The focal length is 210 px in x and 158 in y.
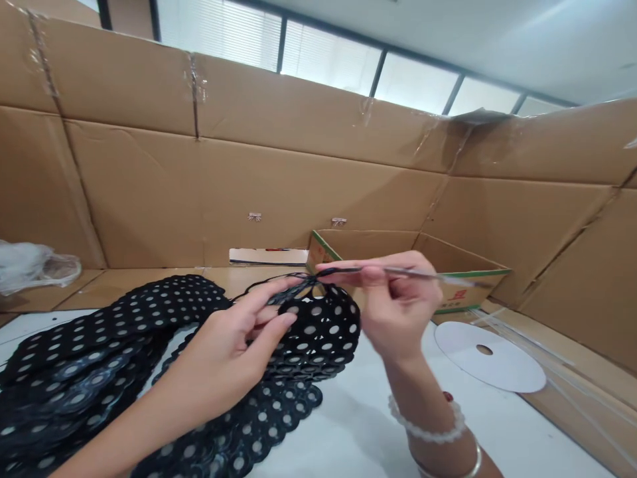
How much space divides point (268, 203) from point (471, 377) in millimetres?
624

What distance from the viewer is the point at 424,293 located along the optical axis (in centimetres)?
15.6

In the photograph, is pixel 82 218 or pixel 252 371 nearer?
pixel 252 371

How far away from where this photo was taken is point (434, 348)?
1.494 feet

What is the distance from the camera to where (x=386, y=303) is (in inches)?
6.42

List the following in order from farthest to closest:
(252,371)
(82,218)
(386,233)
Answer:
1. (386,233)
2. (82,218)
3. (252,371)

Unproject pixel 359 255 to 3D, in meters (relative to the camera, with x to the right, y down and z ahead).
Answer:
(0.136, 0.076, 0.729)

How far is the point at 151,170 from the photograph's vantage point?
425 mm

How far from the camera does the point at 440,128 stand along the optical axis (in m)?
0.57

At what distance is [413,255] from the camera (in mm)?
159

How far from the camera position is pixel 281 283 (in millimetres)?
180

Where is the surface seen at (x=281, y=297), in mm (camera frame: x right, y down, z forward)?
(-31, 64, 176)

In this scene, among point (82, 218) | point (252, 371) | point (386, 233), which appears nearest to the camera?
point (252, 371)

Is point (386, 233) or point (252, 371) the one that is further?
point (386, 233)

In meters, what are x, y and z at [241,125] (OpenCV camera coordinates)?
(-0.166, -0.322, 0.436)

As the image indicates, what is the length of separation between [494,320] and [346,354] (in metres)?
0.56

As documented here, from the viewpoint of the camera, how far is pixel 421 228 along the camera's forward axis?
75.4 cm

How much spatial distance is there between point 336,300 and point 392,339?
0.198 ft

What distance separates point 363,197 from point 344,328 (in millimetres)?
531

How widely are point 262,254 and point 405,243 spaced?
1.660ft

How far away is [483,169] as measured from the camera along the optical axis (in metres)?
0.58

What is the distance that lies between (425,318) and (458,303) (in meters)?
0.50
